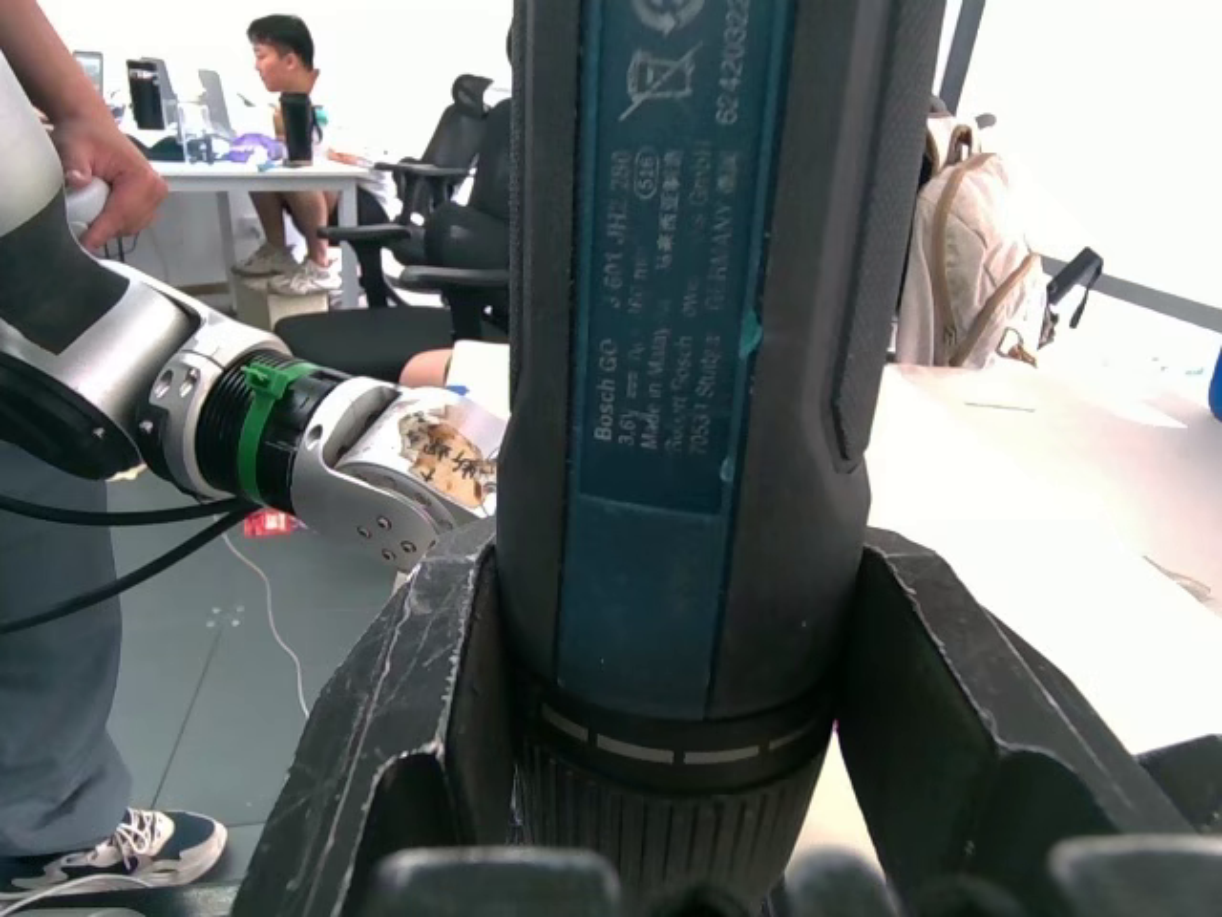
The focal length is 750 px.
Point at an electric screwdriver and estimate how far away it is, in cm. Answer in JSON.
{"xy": [718, 151], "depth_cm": 5.6}
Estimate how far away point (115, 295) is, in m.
0.250
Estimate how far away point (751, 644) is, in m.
0.068
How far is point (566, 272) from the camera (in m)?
0.061
